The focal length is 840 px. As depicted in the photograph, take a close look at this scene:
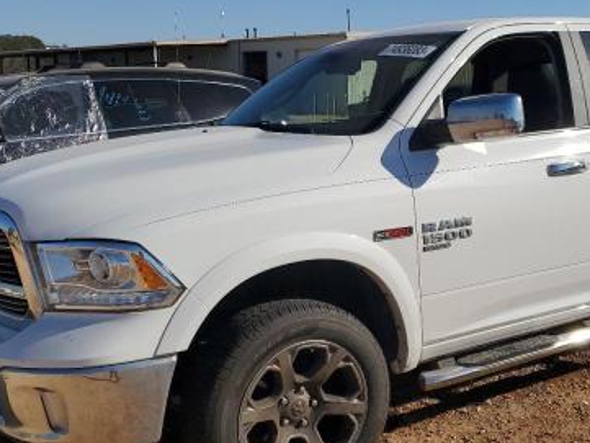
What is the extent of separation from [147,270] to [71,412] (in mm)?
554

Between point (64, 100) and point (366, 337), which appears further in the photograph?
point (64, 100)

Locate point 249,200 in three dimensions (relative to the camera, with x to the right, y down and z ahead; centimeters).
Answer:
(-17, -8, 316)

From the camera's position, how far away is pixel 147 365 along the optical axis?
2.94 metres

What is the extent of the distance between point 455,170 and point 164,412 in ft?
5.16

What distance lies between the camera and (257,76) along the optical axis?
3033cm

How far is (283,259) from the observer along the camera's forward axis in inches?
124

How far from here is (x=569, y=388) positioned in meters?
4.47

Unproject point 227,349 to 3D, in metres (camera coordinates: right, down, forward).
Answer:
(-0.24, 0.46, 3.07)

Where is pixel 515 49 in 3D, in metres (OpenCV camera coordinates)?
(1.12, -0.87, 4.24)

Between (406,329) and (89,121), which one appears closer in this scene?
(406,329)

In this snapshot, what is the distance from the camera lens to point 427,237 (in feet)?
11.4

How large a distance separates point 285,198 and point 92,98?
15.5 feet

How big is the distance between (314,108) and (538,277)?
137 cm

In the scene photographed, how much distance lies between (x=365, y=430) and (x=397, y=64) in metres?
1.74

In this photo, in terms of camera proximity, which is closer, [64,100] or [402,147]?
[402,147]

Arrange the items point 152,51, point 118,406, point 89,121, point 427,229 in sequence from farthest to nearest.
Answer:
1. point 152,51
2. point 89,121
3. point 427,229
4. point 118,406

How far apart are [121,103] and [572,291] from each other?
4740mm

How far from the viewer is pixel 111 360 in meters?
2.90

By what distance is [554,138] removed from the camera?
397cm

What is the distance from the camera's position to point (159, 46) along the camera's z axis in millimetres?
34400

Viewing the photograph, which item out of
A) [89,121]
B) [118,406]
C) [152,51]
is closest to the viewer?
[118,406]

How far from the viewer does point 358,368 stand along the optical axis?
336 cm
